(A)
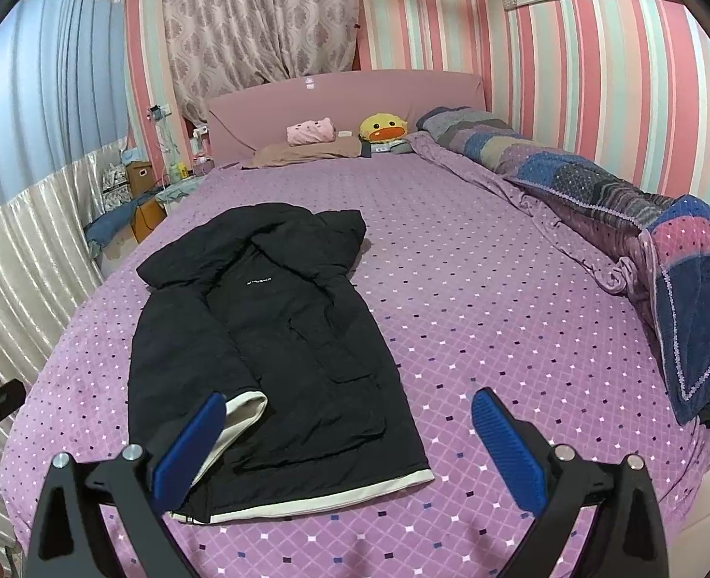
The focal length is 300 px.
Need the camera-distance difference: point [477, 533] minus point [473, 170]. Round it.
Around -0.89 m.
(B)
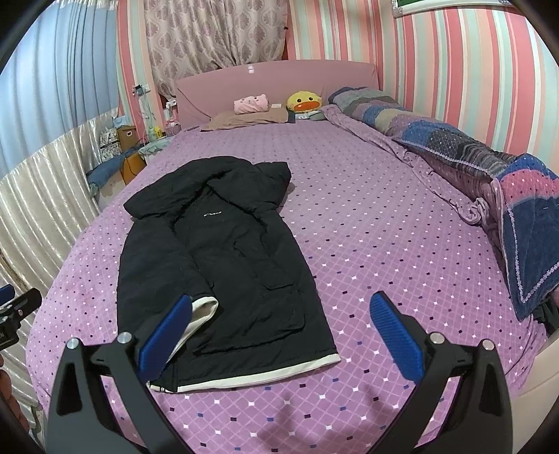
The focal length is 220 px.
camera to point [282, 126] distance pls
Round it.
Around 1.42 m.
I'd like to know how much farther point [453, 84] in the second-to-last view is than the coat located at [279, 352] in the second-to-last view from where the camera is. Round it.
Around 1.28 m.
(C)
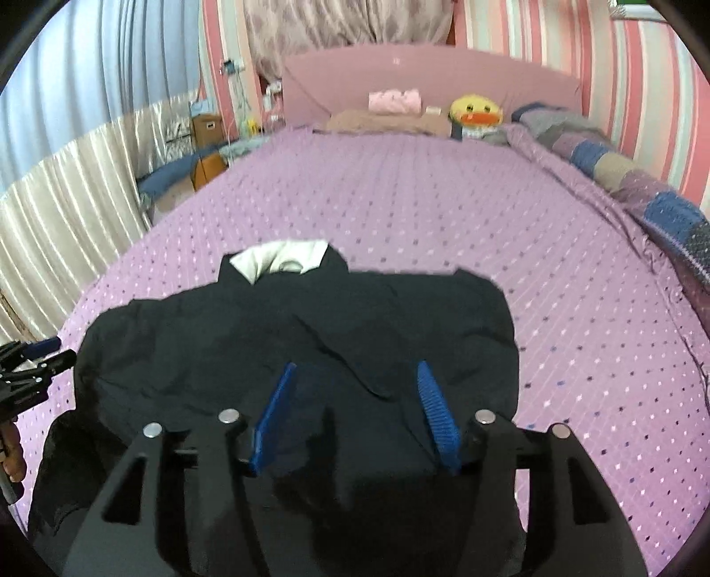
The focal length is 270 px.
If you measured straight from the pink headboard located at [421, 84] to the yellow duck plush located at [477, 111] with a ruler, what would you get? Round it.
Around 0.37 m.
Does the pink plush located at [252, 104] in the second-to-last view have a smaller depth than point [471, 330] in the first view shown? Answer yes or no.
No.
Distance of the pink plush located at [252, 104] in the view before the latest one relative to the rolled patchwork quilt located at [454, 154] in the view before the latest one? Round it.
Around 1.58 m.
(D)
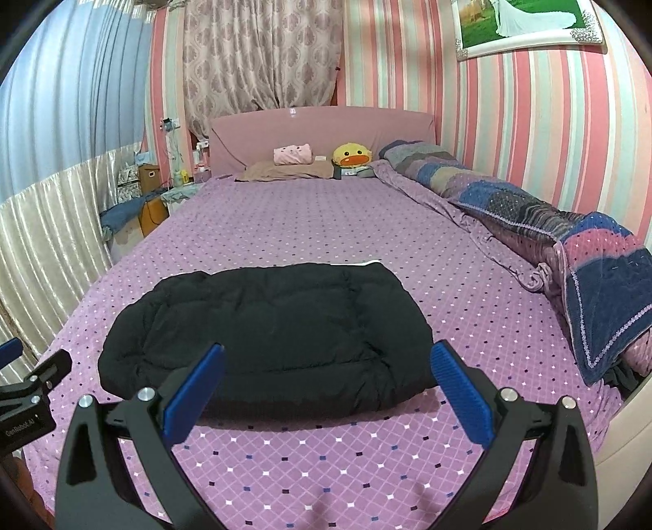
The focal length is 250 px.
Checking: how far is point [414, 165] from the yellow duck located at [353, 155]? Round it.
Around 0.53 m.
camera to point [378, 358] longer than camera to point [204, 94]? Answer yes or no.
No.
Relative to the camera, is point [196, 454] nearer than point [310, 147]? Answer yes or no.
Yes.
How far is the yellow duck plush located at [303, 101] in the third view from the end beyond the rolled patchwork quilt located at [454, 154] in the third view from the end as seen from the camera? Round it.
Around 1.02 m.
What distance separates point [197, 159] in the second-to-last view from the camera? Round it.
Around 1.53 m.
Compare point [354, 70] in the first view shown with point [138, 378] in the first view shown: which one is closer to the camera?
Point [138, 378] in the first view shown.
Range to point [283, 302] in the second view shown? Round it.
Around 0.32 m.
